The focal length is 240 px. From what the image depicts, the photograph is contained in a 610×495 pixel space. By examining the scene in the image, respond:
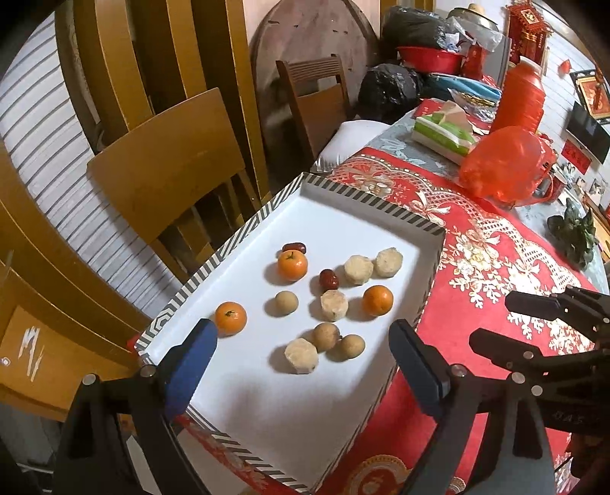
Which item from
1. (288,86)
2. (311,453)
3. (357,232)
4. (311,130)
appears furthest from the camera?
(311,130)

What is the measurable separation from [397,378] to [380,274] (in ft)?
0.39

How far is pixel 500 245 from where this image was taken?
28.7 cm

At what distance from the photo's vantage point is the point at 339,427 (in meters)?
0.17

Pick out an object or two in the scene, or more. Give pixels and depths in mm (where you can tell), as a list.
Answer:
- wooden chair [167, 167]: 472 mm
- red thermos [522, 99]
- red plastic bag [507, 163]
- green tissue pack [444, 133]: 410 mm

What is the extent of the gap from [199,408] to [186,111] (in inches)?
23.82

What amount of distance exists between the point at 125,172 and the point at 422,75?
1485 mm

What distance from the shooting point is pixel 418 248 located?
0.29 metres

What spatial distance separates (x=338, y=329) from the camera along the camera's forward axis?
232 millimetres

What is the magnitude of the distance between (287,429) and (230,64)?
798 mm

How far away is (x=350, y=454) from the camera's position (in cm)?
15.6

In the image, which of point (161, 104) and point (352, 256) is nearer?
point (352, 256)

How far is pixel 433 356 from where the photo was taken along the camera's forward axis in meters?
0.08

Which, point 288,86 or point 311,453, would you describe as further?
point 288,86

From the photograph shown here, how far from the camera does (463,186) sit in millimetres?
369

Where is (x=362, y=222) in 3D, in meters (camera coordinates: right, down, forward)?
(0.084, -0.048, 0.321)

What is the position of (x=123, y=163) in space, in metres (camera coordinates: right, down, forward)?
(-0.401, -0.208, 0.378)

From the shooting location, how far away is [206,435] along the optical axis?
142 millimetres
